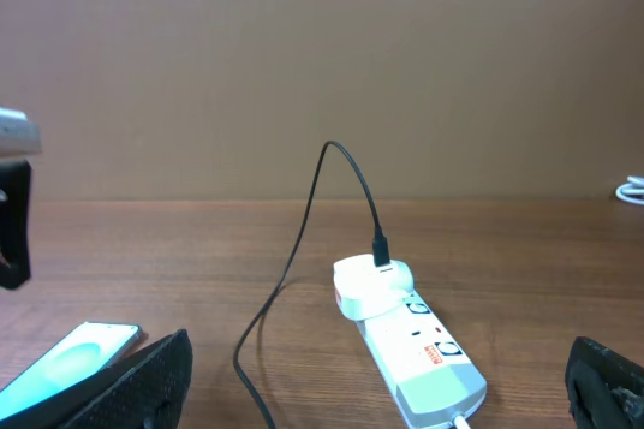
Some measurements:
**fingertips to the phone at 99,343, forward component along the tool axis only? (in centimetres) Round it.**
20

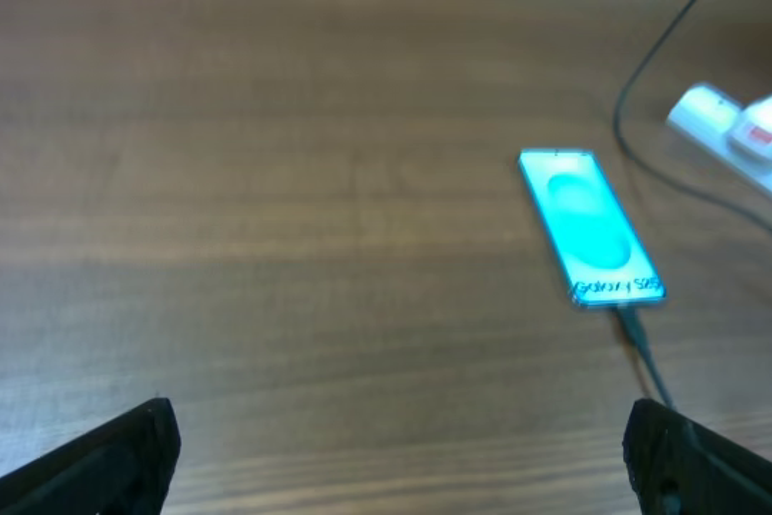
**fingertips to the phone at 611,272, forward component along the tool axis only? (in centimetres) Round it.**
21

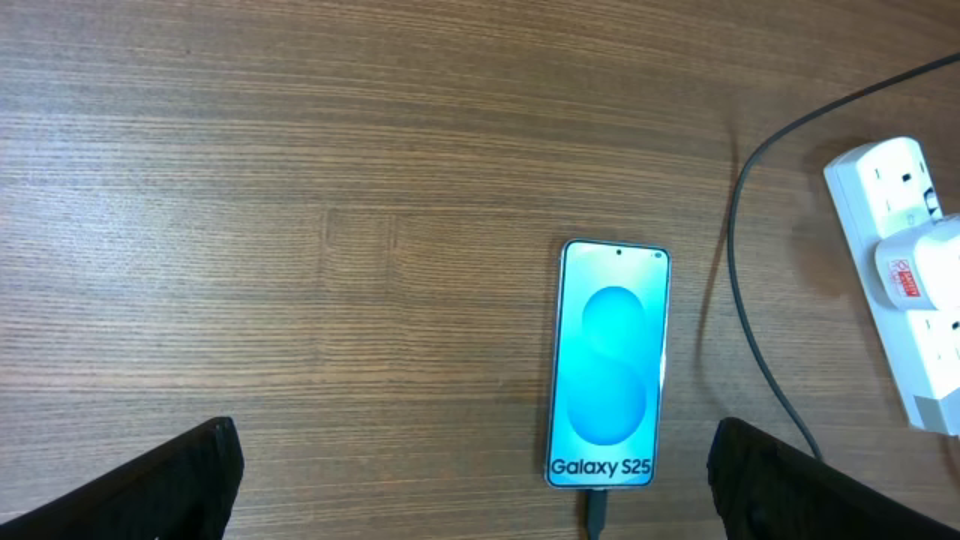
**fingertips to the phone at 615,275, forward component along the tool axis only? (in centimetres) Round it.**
19

